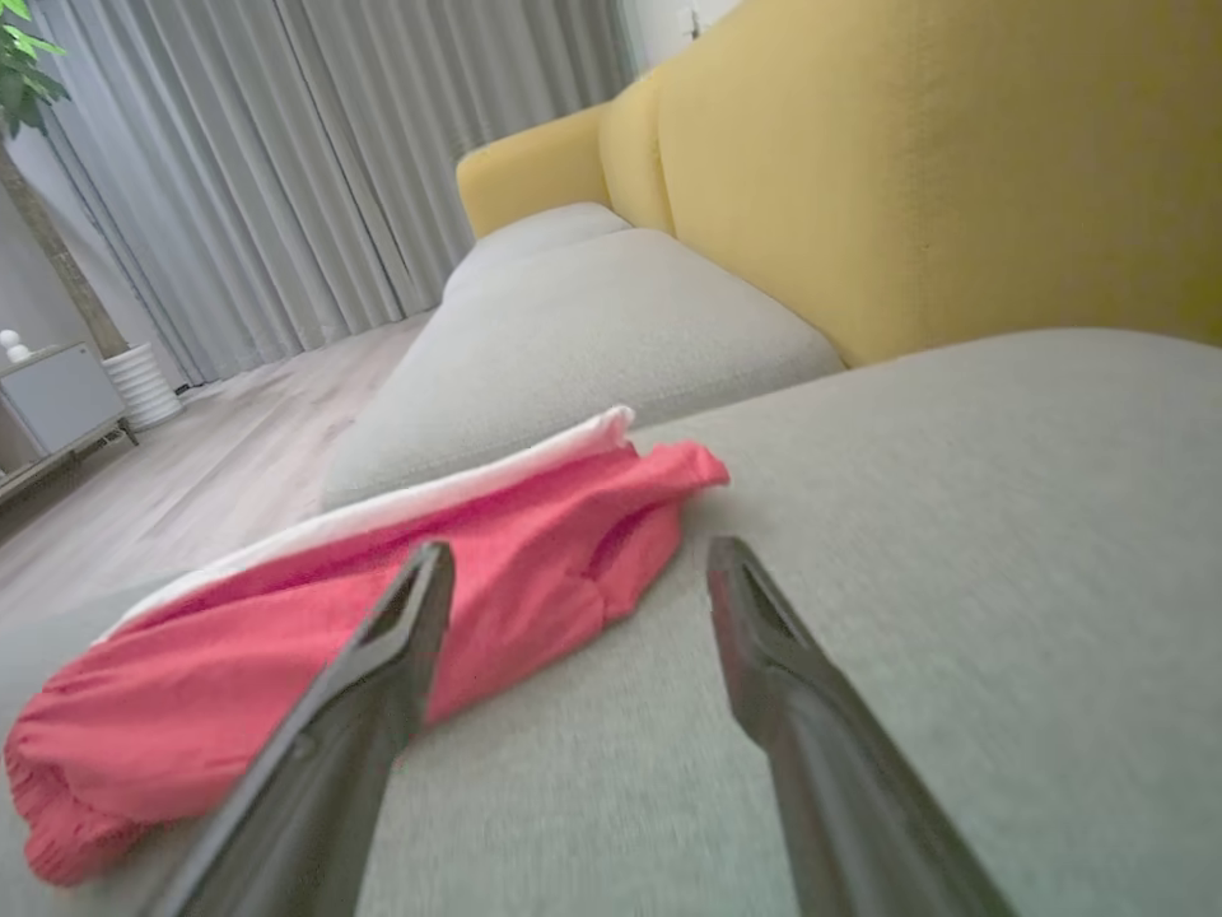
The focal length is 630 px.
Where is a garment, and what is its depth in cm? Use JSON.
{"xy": [144, 727], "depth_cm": 22.0}
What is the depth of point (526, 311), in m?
0.900
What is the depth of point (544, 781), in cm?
19.9
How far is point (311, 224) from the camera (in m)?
3.357
